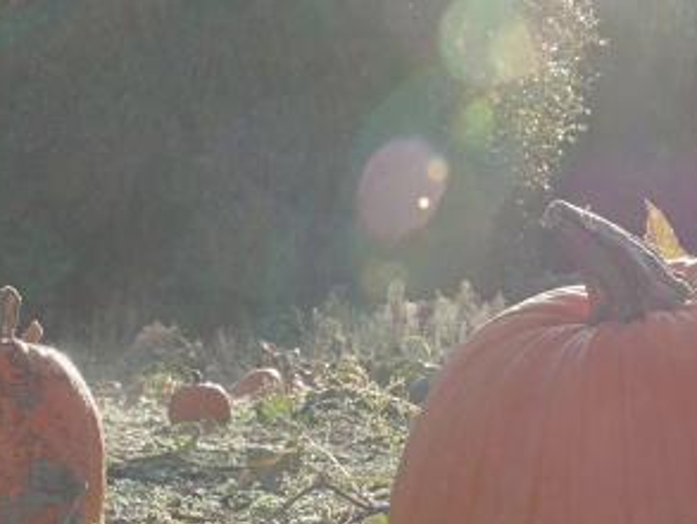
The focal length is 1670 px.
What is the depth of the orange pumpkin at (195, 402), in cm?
856.2
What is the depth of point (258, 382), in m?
10.070
